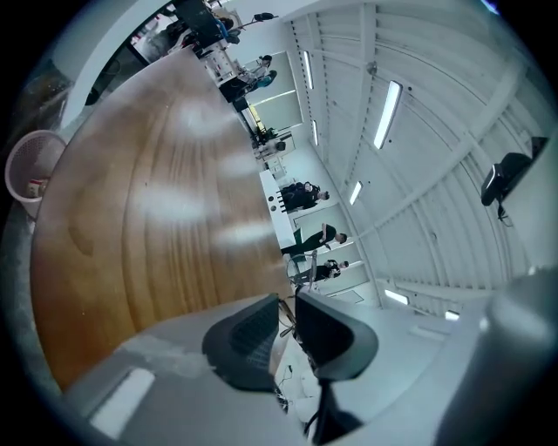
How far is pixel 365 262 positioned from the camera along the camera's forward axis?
404.3 centimetres

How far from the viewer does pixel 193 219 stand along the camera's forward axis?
0.524 ft

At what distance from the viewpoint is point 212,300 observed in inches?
5.65

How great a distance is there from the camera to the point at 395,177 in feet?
6.578

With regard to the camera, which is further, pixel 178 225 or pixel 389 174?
pixel 389 174

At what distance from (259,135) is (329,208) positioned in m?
4.016

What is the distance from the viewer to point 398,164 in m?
1.780

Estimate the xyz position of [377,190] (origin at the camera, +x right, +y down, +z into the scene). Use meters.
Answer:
(2.316, -0.871, 2.752)

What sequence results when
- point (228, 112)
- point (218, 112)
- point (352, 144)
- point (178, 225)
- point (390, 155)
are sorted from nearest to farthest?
point (178, 225), point (218, 112), point (228, 112), point (390, 155), point (352, 144)

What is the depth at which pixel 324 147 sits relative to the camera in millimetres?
4421

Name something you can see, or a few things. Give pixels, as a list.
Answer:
- table [131,218]

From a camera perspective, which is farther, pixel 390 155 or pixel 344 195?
pixel 344 195

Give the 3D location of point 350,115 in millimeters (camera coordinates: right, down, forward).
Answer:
(1605, -2649, 2397)

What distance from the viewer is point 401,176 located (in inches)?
72.45

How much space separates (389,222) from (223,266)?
144.17 inches

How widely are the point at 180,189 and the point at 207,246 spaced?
8.6cm

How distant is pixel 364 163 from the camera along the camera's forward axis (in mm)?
2849

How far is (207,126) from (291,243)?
2.255 meters
